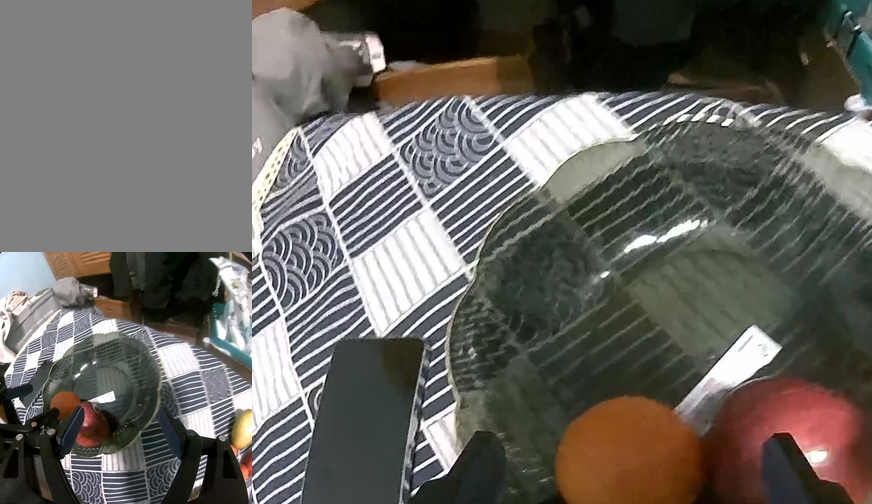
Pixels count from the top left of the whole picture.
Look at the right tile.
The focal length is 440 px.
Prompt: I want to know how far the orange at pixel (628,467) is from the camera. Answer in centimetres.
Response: 14.5

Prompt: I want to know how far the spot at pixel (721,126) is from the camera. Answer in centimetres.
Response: 23.4

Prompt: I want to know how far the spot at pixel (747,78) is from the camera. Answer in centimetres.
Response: 67.4

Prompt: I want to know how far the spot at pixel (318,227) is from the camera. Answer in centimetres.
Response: 32.8

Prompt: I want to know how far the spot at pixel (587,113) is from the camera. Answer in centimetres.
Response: 31.1

